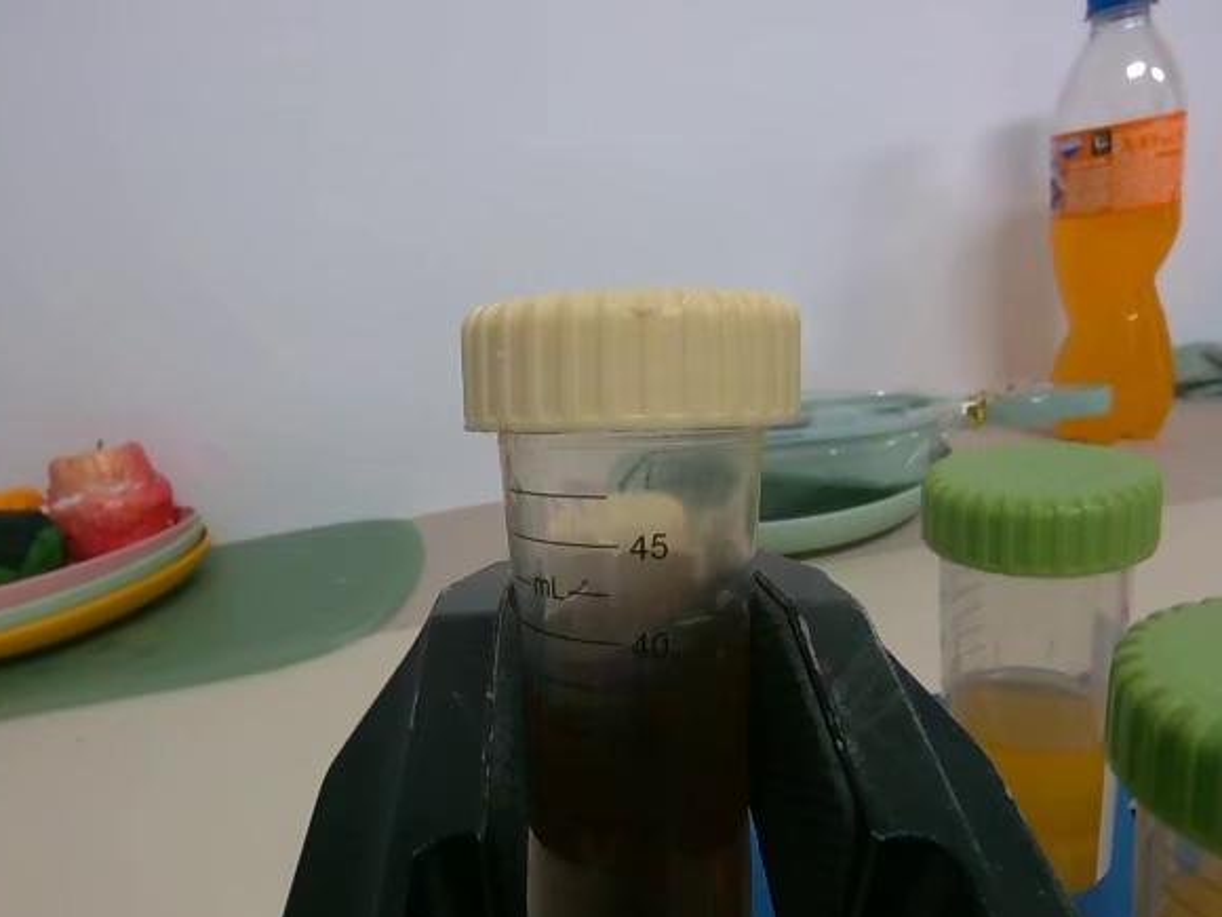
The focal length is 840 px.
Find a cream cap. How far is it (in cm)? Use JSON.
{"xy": [658, 359], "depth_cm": 7.0}
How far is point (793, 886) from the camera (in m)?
0.07
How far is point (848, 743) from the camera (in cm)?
6.2
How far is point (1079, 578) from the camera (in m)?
0.12
